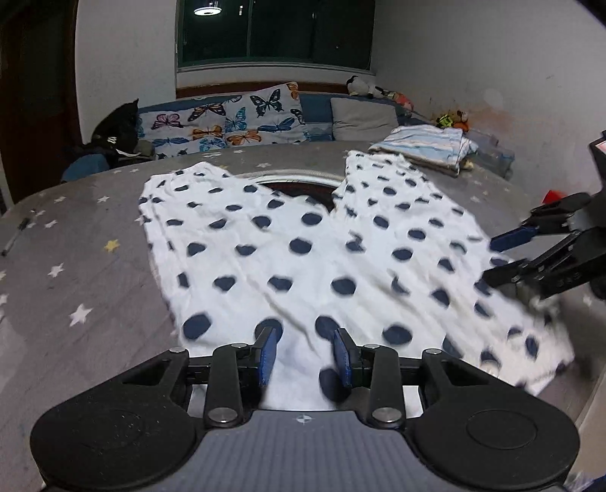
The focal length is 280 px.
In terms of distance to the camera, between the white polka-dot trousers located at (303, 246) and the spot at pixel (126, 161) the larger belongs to the spot at pixel (126, 161).
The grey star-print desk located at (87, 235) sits 270 millimetres from the camera.
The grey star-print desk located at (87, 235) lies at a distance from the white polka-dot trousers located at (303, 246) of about 268 millimetres.
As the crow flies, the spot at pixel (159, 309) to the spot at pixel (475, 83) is 2367 millimetres.
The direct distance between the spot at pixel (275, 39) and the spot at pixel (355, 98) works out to 1113 millimetres.
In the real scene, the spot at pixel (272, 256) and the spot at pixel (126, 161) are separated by 1442 millimetres, point to point.
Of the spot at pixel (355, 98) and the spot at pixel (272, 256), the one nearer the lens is the spot at pixel (272, 256).
